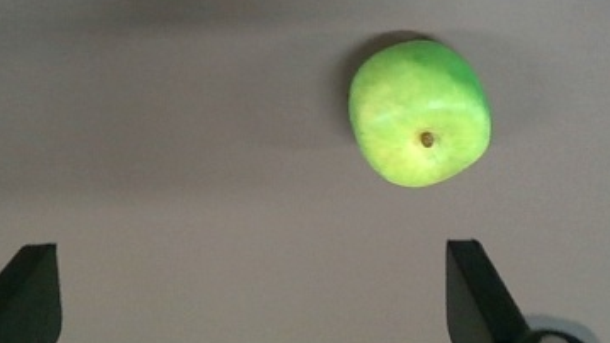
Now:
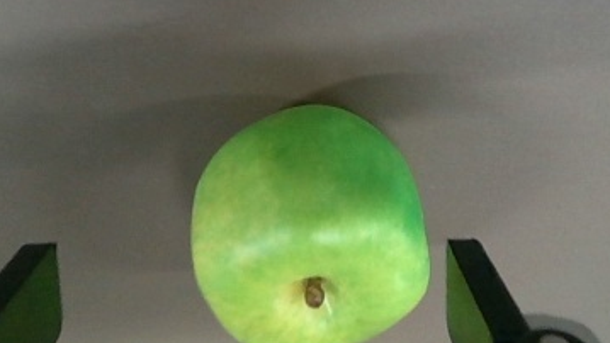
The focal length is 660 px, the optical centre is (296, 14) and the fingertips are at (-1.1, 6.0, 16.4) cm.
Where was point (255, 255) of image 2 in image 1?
[403, 110]
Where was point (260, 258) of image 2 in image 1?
[406, 112]
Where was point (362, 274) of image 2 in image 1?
[458, 127]
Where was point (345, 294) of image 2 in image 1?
[445, 141]
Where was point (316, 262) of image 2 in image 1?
[437, 116]
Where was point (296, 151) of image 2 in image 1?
[426, 58]
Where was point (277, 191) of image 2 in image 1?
[419, 76]
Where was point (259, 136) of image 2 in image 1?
[400, 50]
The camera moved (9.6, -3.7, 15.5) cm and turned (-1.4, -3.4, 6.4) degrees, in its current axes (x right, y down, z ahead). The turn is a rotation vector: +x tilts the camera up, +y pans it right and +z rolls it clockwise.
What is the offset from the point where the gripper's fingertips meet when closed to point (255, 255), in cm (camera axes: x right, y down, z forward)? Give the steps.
In image 1: (403, 110)
Lens distortion: small
Corrected for the turn = (403, 110) rotated by (1.4, 3.4, -6.4) degrees = (452, 80)
Shift in x = 452 - 255 = 197 px
Pixels from centre = 452 - 296 = 156 px
Depth = (focal length * move right - pixels from centre * move ahead) / shift = (660 * 9.6 - 156 * 15.5) / 197 = (6336 - 2418) / 197 = 3918 / 197 = 19.9 cm
Right of the camera = (x - centre x) * depth / focal length = (255 - 296) * 19.9 / 660 = -1.2 cm
Down from the camera = (y - centre y) * depth / focal length = (255 - 14) * 19.9 / 660 = 7.3 cm
From the fingertips = (right, down, depth) - fingertips = (-1.2, 7.3, 19.9) - (-1.1, 6.0, 16.4) = (-0.1, 1.3, 3.5) cm
If I closed now, would that point be between the fingertips? no
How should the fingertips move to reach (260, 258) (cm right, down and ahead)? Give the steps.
In image 1: (406, 112)
Lens distortion: small
Corrected for the turn = (406, 112) rotated by (1.4, 3.4, -6.4) degrees = (456, 82)
Shift in x = 456 - 260 = 196 px
Pixels from centre = 456 - 296 = 160 px
Depth = (focal length * move right - pixels from centre * move ahead) / shift = (660 * 9.6 - 160 * 15.5) / 196 = (6336 - 2480) / 196 = 3856 / 196 = 19.7 cm
Right of the camera = (x - centre x) * depth / focal length = (260 - 296) * 19.7 / 660 = -1.1 cm
Down from the camera = (y - centre y) * depth / focal length = (258 - 14) * 19.7 / 660 = 7.3 cm
From the fingertips = (right, down, depth) - fingertips = (-1.1, 7.3, 19.7) - (-1.1, 6.0, 16.4) = (0.0, 1.3, 3.3) cm
If I closed now, would that point be between the fingertips? no
